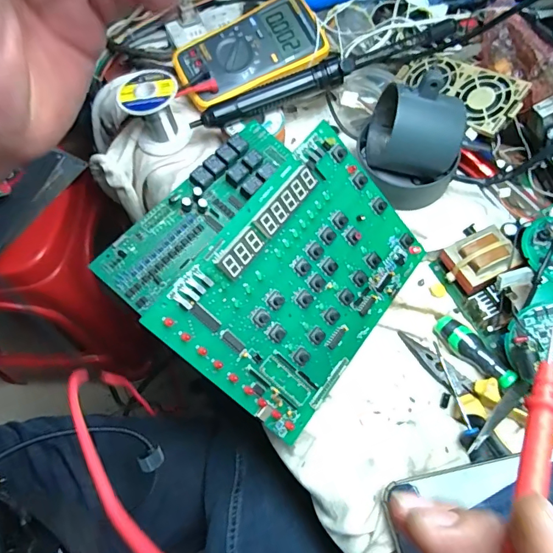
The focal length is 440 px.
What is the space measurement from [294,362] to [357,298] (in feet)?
0.259

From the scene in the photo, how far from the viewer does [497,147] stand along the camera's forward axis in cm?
50.1

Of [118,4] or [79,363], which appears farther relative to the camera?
[79,363]

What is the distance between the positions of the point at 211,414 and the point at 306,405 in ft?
0.648

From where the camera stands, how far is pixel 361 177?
0.376 meters

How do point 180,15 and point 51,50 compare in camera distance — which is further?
point 180,15

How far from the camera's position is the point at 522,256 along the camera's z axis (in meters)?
0.392

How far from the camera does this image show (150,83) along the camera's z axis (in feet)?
1.544

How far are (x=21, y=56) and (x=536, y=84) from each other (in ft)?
1.522

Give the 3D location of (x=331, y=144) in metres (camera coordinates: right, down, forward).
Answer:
(0.046, -0.110, 0.363)

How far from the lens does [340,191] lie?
37.2 centimetres

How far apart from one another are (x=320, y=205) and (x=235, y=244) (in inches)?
3.32

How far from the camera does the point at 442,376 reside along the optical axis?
379mm

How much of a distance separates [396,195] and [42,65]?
1.112 ft

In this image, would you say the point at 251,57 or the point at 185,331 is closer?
the point at 185,331

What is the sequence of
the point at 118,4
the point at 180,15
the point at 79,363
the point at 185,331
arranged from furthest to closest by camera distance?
the point at 79,363, the point at 180,15, the point at 185,331, the point at 118,4

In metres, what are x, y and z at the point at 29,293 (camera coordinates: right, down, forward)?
(-0.406, 0.028, 0.730)

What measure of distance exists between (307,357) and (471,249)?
18.6 cm

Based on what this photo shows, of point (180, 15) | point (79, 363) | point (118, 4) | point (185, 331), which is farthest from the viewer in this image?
point (79, 363)

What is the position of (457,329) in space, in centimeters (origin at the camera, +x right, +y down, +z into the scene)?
(16.2, 4.8, 38.6)

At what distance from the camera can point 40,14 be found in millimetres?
196

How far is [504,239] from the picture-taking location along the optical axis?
0.405 metres

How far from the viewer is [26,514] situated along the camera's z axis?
1.139 feet
